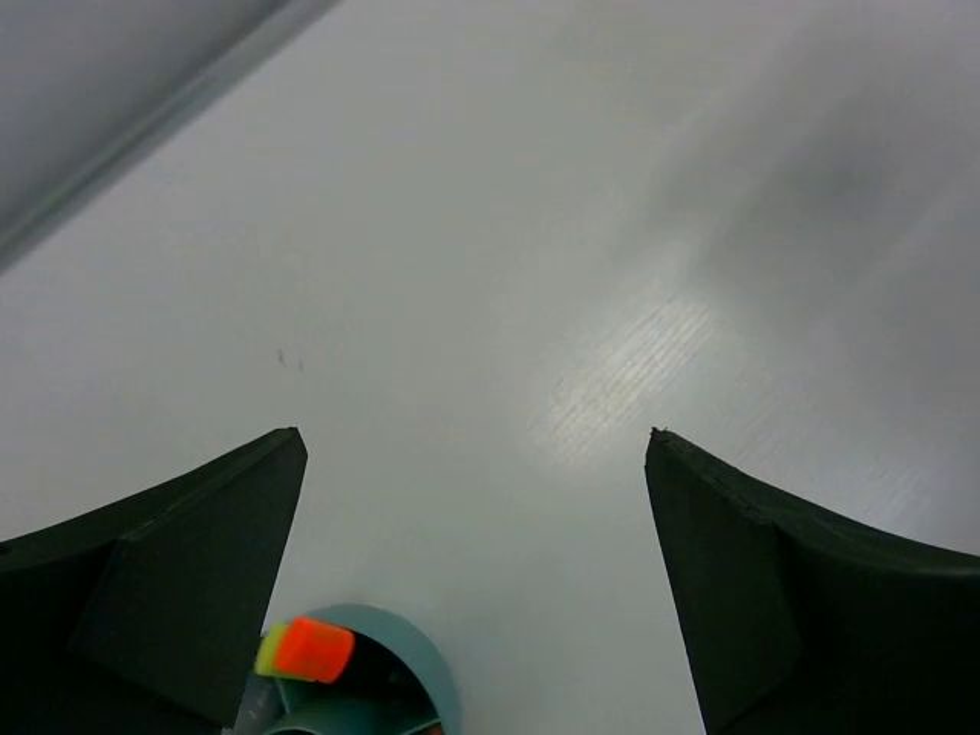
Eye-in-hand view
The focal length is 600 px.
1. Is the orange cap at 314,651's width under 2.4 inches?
Yes
